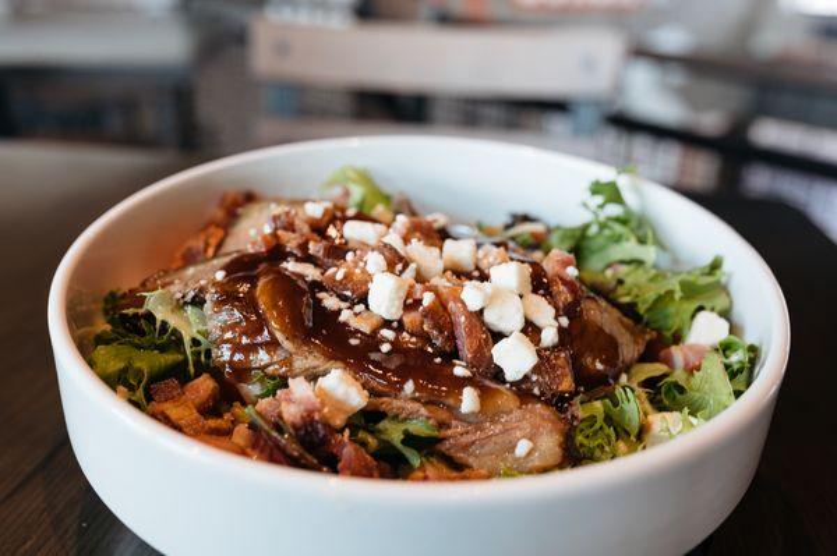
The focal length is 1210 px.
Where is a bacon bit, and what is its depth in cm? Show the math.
Location: (468, 332)
Endpoints: (447, 287), (488, 375)
Size in pixels = sqrt((488 - 447)**2 + (375 - 287)**2) = 97 px
True size ~ 2.8 cm
Distance = focal length * true size / size in pixels = 1210 * 2.8 / 97 = 34.9 cm
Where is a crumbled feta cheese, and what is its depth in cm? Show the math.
Location: (339, 396)
Endpoints: (335, 369), (345, 424)
Size in pixels = sqrt((345 - 335)**2 + (424 - 369)**2) = 56 px
True size ~ 1.5 cm
Distance = focal length * true size / size in pixels = 1210 * 1.5 / 56 = 32.4 cm
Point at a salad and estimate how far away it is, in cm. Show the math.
Location: (423, 335)
Endpoints: (99, 335), (752, 346)
Size in pixels = sqrt((752 - 99)**2 + (346 - 335)**2) = 653 px
True size ~ 19.3 cm
Distance = focal length * true size / size in pixels = 1210 * 19.3 / 653 = 35.8 cm
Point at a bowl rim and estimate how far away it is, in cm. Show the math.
Location: (377, 487)
Endpoints: (53, 330), (773, 397)
Size in pixels = sqrt((773 - 53)**2 + (397 - 330)**2) = 723 px
True size ~ 17.2 cm
Distance = focal length * true size / size in pixels = 1210 * 17.2 / 723 = 28.8 cm
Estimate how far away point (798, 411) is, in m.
0.415
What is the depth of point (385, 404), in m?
0.336
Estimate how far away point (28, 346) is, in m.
0.446
